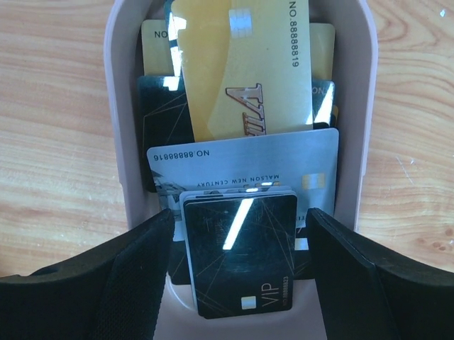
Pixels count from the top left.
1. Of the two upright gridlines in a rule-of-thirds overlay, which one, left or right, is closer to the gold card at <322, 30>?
Right
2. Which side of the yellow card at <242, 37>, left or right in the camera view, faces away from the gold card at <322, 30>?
Left
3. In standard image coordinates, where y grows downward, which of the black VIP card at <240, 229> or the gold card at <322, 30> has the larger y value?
The black VIP card
